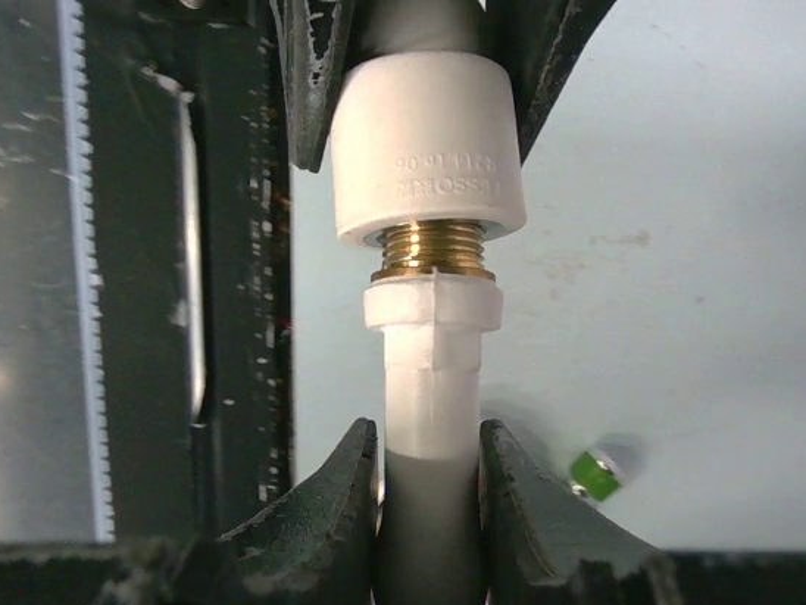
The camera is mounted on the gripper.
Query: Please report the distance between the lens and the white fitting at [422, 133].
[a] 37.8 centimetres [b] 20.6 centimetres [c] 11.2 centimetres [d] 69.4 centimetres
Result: [c] 11.2 centimetres
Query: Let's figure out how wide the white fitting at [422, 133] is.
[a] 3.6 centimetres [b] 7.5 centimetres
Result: [a] 3.6 centimetres
